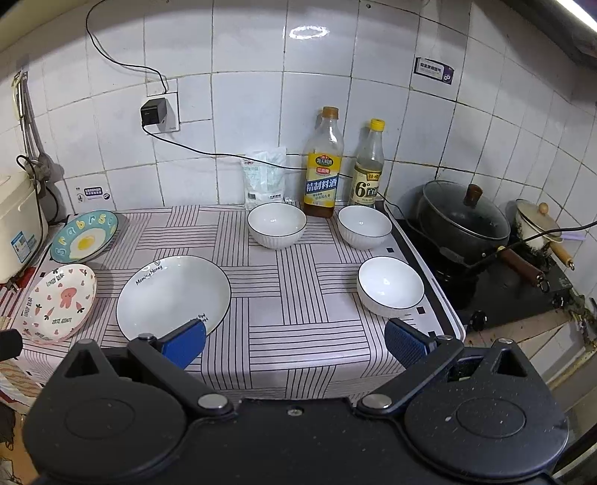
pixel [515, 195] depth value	30.5 in.
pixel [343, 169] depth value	26.3 in.
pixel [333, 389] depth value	16.9 in.
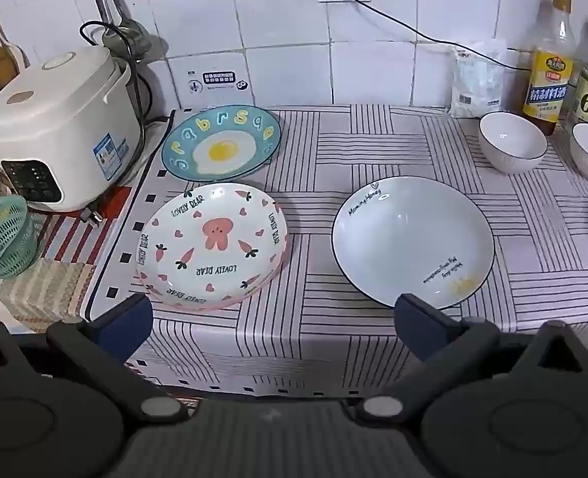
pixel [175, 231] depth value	20.5 in.
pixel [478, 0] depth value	19.1 in.
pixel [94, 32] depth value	20.9 in.
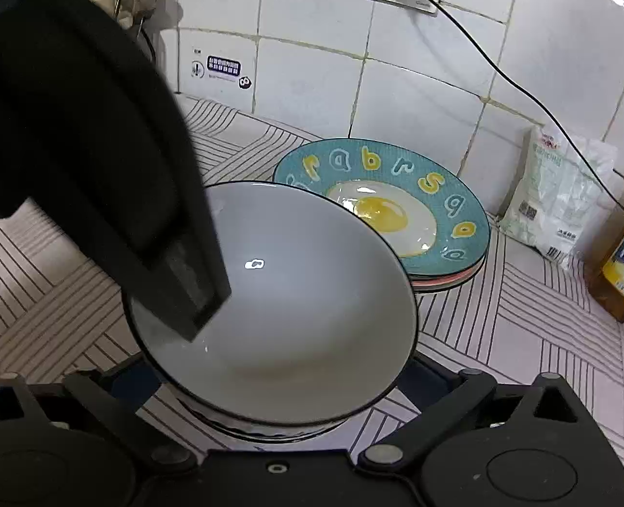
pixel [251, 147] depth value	17.0 in.
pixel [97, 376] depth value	3.3 in.
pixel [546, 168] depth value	12.4 in.
